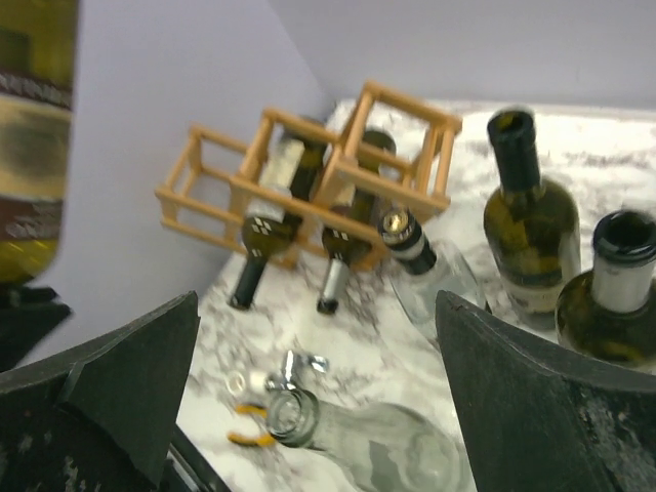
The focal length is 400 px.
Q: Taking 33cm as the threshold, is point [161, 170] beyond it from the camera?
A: Yes.
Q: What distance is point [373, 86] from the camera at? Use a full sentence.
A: The distance from the camera to point [373, 86] comes out to 45.2cm.
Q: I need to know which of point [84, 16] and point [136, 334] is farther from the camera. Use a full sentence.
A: Ranking point [84, 16] and point [136, 334] by depth, the farther comes out as point [84, 16].
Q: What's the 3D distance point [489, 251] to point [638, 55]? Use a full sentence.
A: In the real scene, point [489, 251] and point [638, 55] are separated by 29.9cm, point to point.
